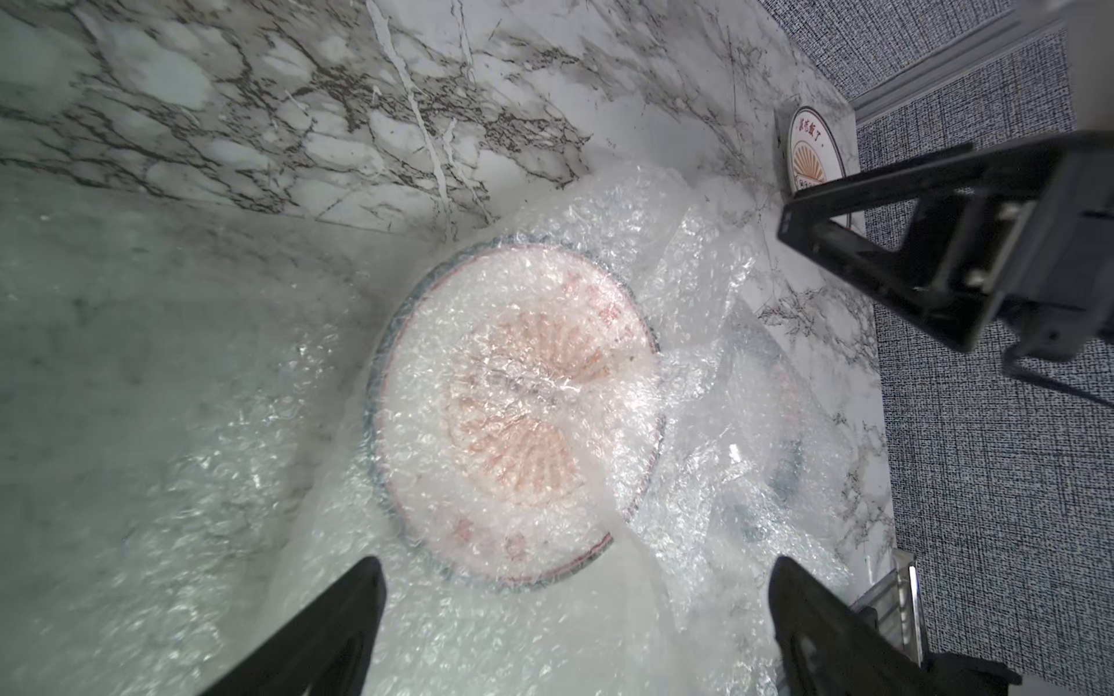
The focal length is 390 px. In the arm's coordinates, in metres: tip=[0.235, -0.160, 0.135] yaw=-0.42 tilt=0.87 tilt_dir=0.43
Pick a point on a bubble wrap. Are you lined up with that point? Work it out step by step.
Bubble wrap: pixel (585, 460)
Spot straight below the gripper: (419, 496)
Gap right in the image ≈ 0.092 m
Gap up in the image ≈ 0.010 m
Image right, in the arm's axes = (cos(yaw), sin(yaw)) = (cos(-0.42), sin(-0.42)) = (0.913, -0.408)
Image up, in the arm's axes = (-sin(yaw), cos(yaw)) = (0.408, 0.913)
Move = gap right × image right + gap up × image up = 0.092 × (0.913, -0.408) + 0.010 × (0.408, 0.913) = (0.088, -0.028) m
Target = tip + move = (0.235, -0.160) + (0.088, -0.028) = (0.323, -0.188) m
Length of the move = √(0.088² + (-0.028)²) = 0.092 m
Lined up (within 0.02 m)? 0.092 ≥ 0.02, so no
